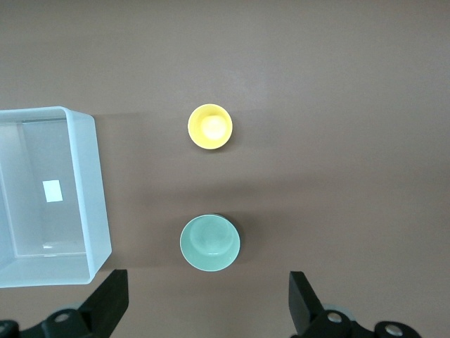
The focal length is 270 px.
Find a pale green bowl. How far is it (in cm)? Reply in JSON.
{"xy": [209, 242], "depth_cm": 59.9}
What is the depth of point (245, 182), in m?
0.57
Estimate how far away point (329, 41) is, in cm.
51.0
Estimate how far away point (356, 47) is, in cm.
51.0
